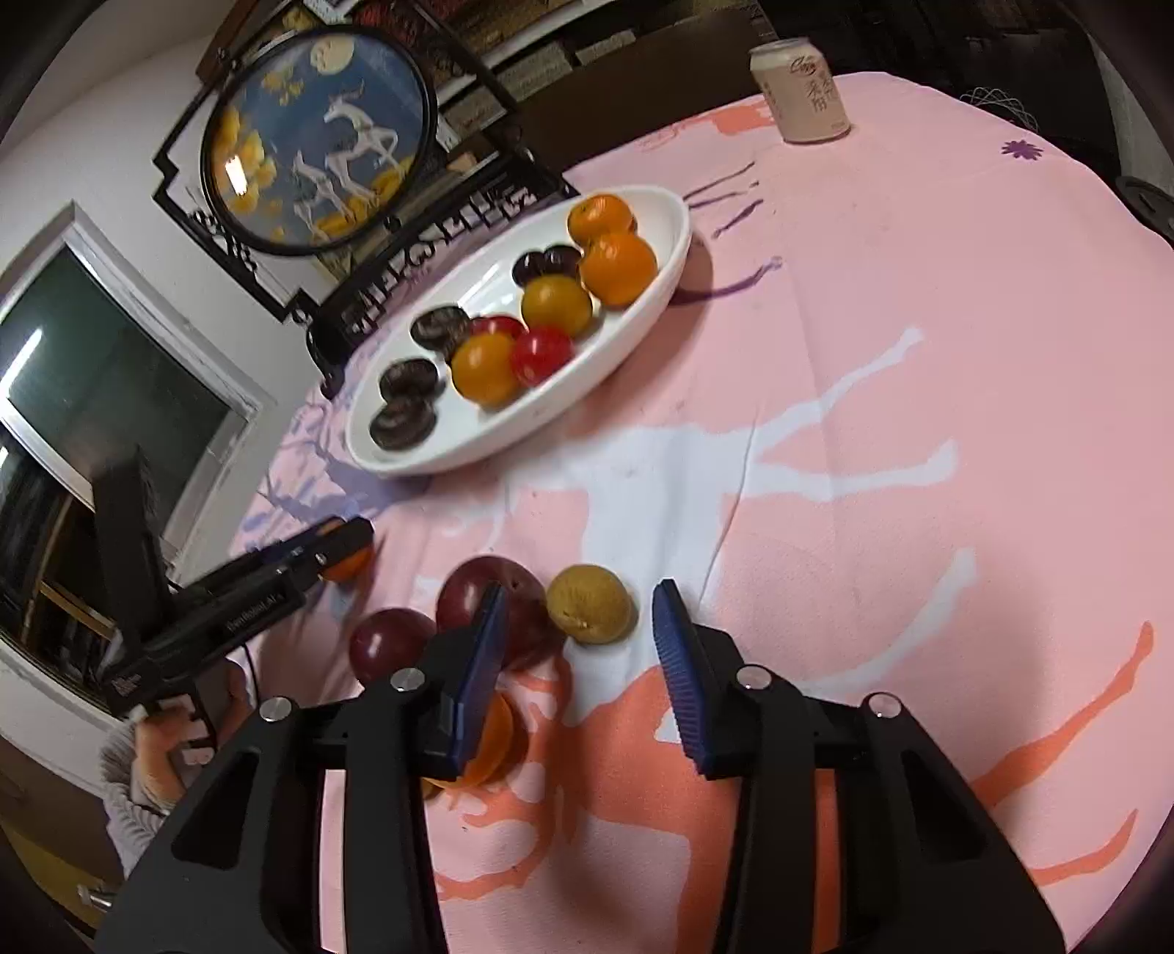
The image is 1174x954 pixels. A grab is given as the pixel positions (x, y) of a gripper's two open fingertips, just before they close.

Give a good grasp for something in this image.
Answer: [[558, 669], [635, 547]]

